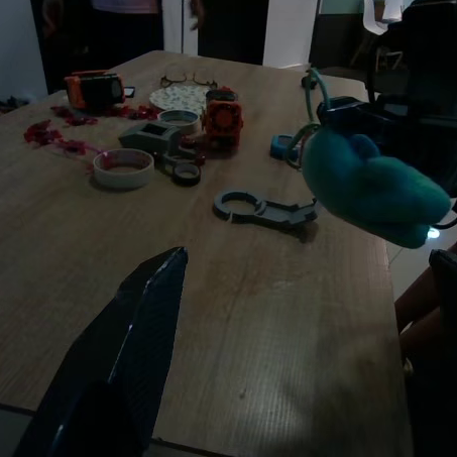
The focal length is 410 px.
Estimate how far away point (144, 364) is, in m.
0.077
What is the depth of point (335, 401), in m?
0.309
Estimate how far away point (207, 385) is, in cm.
30.8
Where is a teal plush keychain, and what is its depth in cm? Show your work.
Pixel: (369, 189)
Edge pixels: (329, 211), (377, 149)
Size in the image = √((377 − 329)² + (211 − 149)²) = 78 px
Real size ≈ 4.5 cm
Depth = focal length × real size ÷ size in the image = 410 × 4.5 ÷ 78 = 23.7 cm
